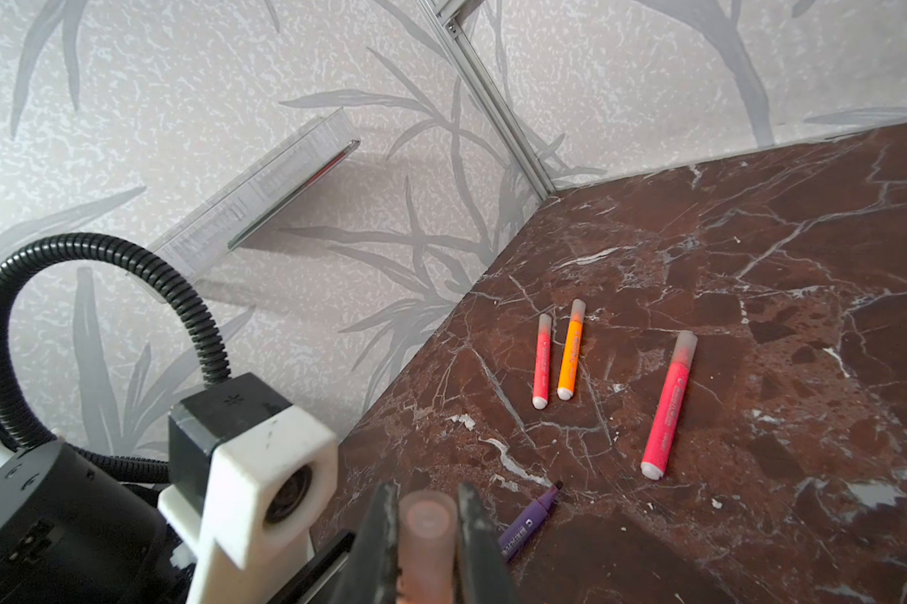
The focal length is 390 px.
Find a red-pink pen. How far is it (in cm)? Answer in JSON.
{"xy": [656, 453], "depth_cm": 30.2}
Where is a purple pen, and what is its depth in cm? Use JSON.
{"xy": [529, 520], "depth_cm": 33.2}
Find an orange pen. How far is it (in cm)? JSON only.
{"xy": [568, 373], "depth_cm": 41.9}
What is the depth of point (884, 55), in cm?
39.5
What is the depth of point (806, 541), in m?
0.228
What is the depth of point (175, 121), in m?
0.587
